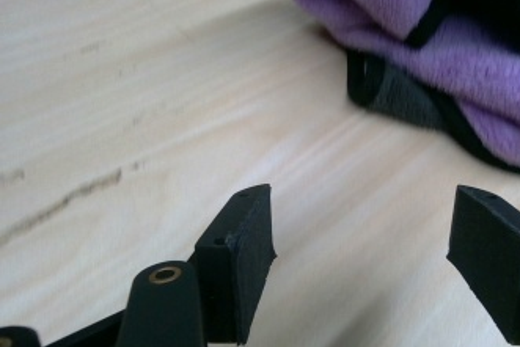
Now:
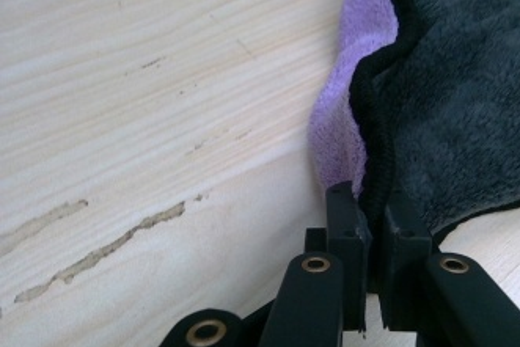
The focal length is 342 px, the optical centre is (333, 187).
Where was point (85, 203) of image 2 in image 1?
[21, 175]
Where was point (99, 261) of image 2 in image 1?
[35, 225]
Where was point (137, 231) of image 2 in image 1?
[74, 198]
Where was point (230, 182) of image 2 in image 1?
[167, 151]
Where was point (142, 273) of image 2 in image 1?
[78, 234]
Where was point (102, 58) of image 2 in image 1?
[40, 42]
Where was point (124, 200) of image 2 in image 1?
[61, 169]
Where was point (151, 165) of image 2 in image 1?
[89, 138]
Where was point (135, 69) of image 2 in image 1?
[74, 53]
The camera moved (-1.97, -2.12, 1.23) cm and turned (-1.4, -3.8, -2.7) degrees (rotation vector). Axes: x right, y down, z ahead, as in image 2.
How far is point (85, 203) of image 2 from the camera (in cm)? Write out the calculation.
In image 1: (21, 175)
Lens distortion: small
Without the rotation = (21, 175) rotated by (1.4, 3.8, 2.7) degrees = (61, 154)
Disparity in y = 154 − 203 = -49 px
Pixels from centre = 154 − 187 = -33 px
Depth = (focal length × move down − pixels from centre × move ahead) / disparity = (342 × (-2.12) − (-33) × 1.23) / (-49) = (-725.04 − (-40.59)) / (-49) = -684.45 / (-49) = 14.0 cm
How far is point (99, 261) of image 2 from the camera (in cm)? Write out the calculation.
In image 1: (35, 225)
Lens distortion: small
Without the rotation = (35, 225) rotated by (1.4, 3.8, 2.7) degrees = (72, 202)
Disparity in y = 202 − 261 = -59 px
Pixels from centre = 202 − 187 = 15 px
Depth = (focal length × move down − pixels from centre × move ahead) / disparity = (342 × (-2.12) − 15 × 1.23) / (-59) = (-725.04 − 18.45) / (-59) = -743.49 / (-59) = 12.6 cm
